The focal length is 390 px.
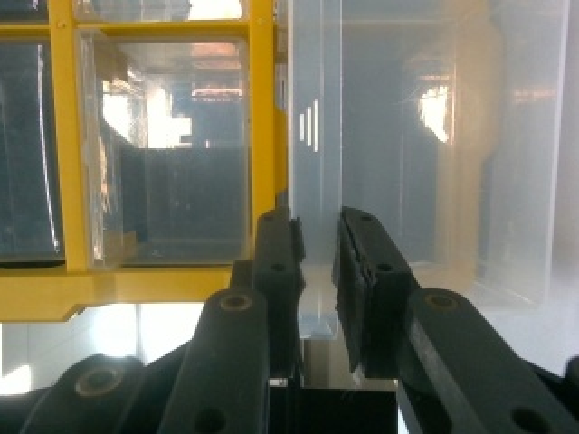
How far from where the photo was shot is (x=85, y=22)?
0.605 feet

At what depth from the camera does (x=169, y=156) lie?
0.665 ft

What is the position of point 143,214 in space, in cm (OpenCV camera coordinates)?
(-7.6, -0.1, 20.3)

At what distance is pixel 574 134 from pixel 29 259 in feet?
0.802

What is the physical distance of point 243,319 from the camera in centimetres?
6.4

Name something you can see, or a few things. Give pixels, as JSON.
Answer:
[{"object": "clear drawer", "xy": [397, 136]}]

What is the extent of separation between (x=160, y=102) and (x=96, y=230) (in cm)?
7.3

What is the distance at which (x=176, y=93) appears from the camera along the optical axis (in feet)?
0.657

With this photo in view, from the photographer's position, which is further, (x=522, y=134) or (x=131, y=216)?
(x=131, y=216)

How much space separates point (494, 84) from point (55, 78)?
0.202m

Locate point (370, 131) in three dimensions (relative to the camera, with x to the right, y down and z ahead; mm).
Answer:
(37, -39, 182)

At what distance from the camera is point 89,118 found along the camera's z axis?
189 millimetres

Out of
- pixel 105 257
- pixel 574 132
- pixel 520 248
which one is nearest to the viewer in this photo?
pixel 574 132

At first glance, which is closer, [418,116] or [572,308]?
[572,308]

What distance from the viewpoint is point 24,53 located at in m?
0.188

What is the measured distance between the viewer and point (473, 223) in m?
0.180

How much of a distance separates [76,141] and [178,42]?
2.77 inches

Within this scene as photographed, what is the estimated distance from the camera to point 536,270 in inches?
6.19
